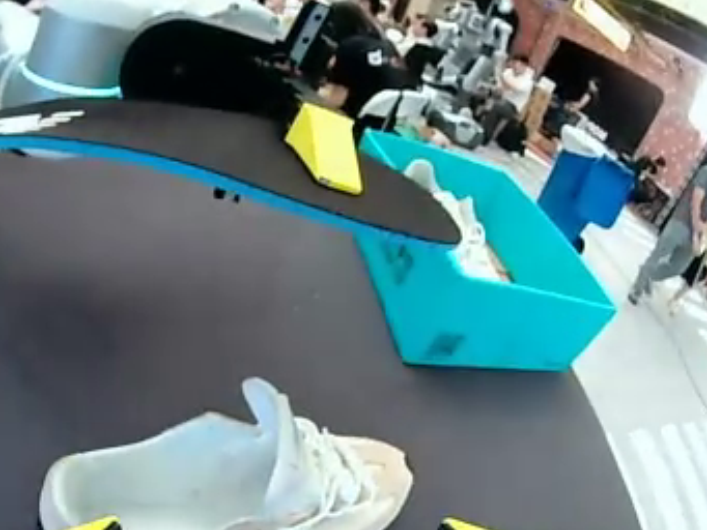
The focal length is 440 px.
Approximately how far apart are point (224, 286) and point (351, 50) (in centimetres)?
164.8

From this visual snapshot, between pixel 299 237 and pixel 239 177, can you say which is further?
pixel 299 237

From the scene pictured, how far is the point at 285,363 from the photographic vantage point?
44.3 cm

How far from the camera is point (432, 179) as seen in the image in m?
0.690

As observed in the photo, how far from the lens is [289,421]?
0.661 feet

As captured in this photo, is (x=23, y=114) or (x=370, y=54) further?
(x=370, y=54)

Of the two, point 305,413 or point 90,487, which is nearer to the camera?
point 90,487

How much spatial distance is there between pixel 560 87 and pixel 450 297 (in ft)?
22.421

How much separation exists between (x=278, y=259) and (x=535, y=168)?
515.7 cm

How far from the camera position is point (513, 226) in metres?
0.767

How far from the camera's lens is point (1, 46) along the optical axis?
1.015 ft

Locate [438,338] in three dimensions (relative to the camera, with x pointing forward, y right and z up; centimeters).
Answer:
(48.2, 9.7, -8.0)

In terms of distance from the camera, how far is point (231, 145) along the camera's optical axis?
0.520 ft

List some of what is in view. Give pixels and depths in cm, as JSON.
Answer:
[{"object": "raised insole", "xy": [193, 148], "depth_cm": 14.4}, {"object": "shoe", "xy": [210, 502], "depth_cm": 25.1}]

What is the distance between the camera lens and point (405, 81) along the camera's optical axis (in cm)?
186.0

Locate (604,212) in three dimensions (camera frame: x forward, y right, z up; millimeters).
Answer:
(2841, 1846, 488)

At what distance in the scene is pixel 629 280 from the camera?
3583 mm

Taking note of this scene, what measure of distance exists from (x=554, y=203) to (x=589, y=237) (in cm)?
122.3
